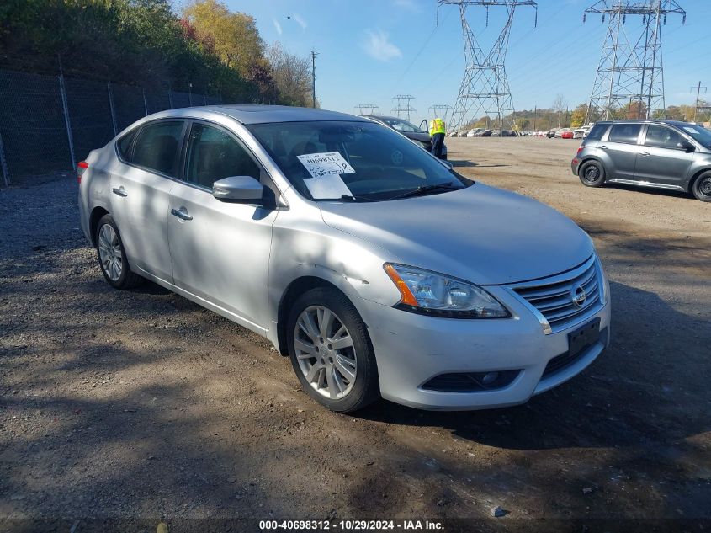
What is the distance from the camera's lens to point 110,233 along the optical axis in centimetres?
525

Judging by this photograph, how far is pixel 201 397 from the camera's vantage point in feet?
11.8

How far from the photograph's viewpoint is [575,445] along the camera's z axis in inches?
123

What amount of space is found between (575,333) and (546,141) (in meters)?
53.7

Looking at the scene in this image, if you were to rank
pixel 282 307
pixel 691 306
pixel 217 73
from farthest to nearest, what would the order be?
pixel 217 73 → pixel 691 306 → pixel 282 307

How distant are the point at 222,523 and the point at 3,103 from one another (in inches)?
523

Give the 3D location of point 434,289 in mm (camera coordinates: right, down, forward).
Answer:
(398, 114, 2889)

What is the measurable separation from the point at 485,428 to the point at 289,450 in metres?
1.13

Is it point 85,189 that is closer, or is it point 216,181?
point 216,181

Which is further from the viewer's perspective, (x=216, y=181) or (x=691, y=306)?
(x=691, y=306)

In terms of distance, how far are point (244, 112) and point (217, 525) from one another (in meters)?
2.96

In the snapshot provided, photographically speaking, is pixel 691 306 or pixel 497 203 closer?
pixel 497 203

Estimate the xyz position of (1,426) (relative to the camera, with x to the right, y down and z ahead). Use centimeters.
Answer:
(-200, 90, 325)

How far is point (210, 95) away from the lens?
30.9 meters

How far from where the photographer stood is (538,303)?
297 cm

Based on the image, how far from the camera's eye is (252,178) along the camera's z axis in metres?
3.65

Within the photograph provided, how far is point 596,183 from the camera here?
46.7 ft

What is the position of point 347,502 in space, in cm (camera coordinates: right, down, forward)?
(-4, 109, 267)

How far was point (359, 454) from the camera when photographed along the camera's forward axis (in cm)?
304

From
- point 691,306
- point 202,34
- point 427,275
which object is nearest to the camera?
point 427,275

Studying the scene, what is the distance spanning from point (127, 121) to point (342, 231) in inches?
694

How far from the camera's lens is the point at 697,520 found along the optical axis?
8.35 ft

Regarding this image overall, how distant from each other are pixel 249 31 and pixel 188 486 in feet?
197
